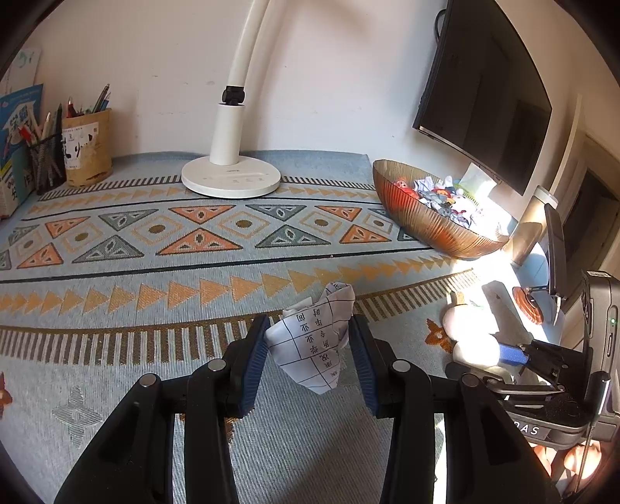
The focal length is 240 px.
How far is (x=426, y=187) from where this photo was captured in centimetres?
38.5

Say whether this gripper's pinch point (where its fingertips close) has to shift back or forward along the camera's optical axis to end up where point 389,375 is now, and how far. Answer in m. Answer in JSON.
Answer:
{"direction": "back", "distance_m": 0.057}

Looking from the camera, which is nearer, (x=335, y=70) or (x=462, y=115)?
(x=335, y=70)

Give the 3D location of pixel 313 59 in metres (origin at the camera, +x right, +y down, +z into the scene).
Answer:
(0.011, -0.377, 0.336)

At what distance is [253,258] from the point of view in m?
0.222

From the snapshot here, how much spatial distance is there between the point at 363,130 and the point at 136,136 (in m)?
0.475

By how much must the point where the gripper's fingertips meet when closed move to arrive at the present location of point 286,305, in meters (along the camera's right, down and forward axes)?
(-0.016, 0.002, 0.058)

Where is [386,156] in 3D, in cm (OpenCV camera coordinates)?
(20.1, -26.2, 54.5)

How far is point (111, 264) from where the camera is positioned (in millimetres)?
165

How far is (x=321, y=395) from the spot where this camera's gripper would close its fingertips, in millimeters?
54

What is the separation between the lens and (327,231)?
0.294 m

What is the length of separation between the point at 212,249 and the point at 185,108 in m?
0.303

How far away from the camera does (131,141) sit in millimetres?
310

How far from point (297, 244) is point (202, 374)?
0.646ft

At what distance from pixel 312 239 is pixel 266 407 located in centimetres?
18.9

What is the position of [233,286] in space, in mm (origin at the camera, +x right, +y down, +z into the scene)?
(-61, 23, 189)

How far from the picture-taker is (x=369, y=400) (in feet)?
0.234

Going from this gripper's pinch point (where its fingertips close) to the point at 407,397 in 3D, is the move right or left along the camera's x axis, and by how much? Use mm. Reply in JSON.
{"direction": "right", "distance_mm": 31}

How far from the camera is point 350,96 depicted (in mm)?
412

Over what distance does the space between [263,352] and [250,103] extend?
16.86 inches

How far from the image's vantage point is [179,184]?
0.997 ft

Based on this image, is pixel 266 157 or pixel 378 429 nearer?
pixel 378 429

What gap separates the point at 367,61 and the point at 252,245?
1.503 ft

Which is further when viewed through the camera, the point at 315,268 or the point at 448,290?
the point at 448,290

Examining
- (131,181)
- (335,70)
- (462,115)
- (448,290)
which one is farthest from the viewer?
(462,115)

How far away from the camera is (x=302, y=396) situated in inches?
5.22

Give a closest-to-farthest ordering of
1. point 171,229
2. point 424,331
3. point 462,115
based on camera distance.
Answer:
1. point 424,331
2. point 171,229
3. point 462,115
